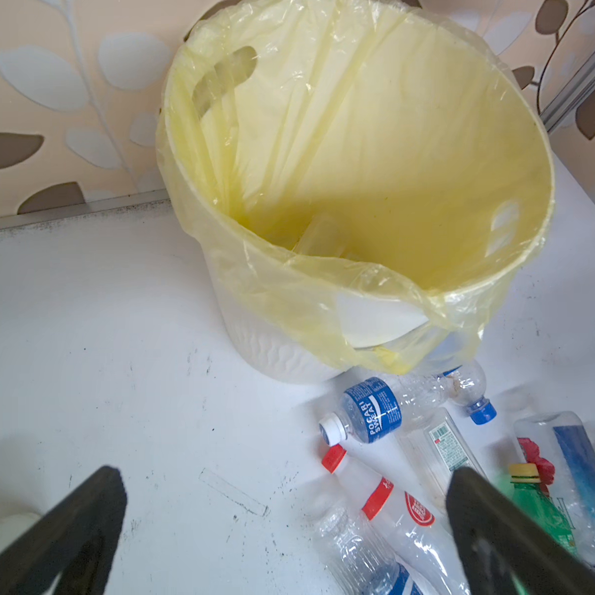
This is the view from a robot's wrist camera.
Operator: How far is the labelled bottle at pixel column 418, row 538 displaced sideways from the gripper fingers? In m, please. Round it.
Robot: To line the gripper up with the labelled bottle at pixel column 418, row 538, it needs to move 0.13 m right.
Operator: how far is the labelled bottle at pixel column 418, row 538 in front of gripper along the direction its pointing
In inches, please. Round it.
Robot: The gripper's remaining advance to be level with the labelled bottle at pixel column 418, row 538 is 5 in.
